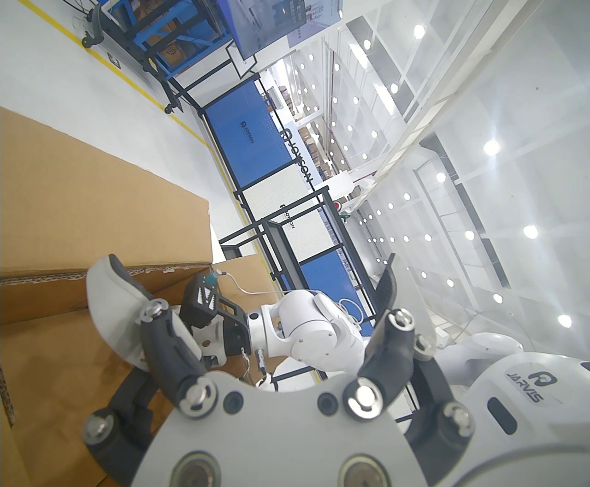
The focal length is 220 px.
**Question:** How far back from the lens is the point at (205, 153), in m? Roughly is fine. Answer in JSON.
**Answer:** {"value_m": 2.9}

**Question:** How far back from the lens is the point at (83, 48), in m? Roughly is fine. Answer in JSON.
**Answer:** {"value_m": 1.4}

**Question:** How far back from the lens is the point at (190, 242), in m? Roughly is fine. Answer in JSON.
**Answer:** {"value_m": 0.3}

**Question:** How far back from the lens is the point at (223, 123), in m? Roughly is fine. Answer in JSON.
**Answer:** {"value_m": 3.3}

**Question:** How far back from the lens is the point at (140, 144), in m? Roughly is fine. Answer in JSON.
**Answer:** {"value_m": 1.7}

**Question:** How far back from the lens is the point at (454, 117), in m? Roughly is fine. Answer in JSON.
**Answer:** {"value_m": 3.9}

**Question:** In this picture, how far from the camera is the point at (402, 246), in m? Roughly is fine. Answer in JSON.
**Answer:** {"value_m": 6.3}

**Question:** Report the point-to-point distance between the point at (454, 117) and the point at (190, 242). (in m) Roughly is fine. Answer in JSON.
**Answer:** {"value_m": 5.5}

